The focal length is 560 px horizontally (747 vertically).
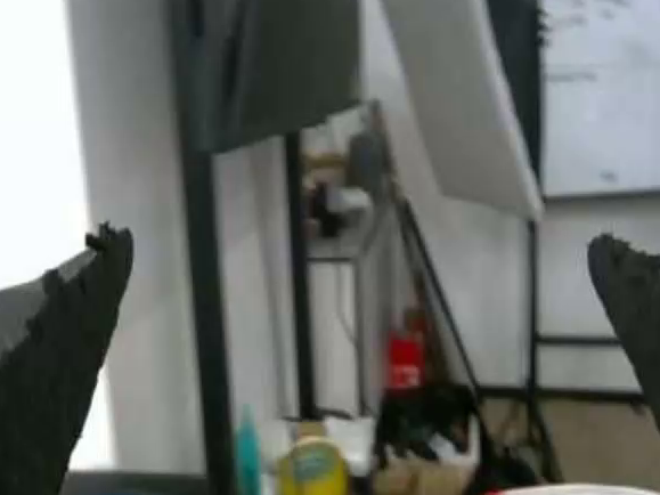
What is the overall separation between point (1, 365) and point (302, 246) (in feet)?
4.36

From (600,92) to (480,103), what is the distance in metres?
1.57

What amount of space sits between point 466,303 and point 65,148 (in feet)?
8.34

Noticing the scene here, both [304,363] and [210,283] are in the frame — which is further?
[304,363]

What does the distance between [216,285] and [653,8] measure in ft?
8.53

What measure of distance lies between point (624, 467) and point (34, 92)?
2.59 meters

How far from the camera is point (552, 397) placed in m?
2.98

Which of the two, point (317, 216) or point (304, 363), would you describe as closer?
point (304, 363)

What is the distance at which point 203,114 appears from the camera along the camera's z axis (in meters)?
0.76

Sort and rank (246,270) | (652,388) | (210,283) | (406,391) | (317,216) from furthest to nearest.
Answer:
(406,391), (317,216), (246,270), (210,283), (652,388)

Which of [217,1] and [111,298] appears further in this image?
[217,1]

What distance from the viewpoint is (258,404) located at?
1.32 metres

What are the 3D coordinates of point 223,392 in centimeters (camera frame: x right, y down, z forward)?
(-16.5, 16.9, 85.1)

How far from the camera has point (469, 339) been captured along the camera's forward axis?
301.6 centimetres

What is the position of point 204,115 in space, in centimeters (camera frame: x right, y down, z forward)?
(-17.4, -13.5, 75.9)

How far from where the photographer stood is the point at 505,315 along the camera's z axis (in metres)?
2.96

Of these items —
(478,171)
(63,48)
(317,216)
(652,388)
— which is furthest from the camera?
(317,216)

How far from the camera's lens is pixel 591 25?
267.5cm

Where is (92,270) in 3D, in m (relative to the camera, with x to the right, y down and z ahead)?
(-0.045, 0.003, 0.104)

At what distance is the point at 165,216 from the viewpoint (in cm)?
88.4

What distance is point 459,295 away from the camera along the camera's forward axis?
2987 mm

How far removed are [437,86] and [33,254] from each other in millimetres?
1224

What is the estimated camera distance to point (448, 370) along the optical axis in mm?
2887
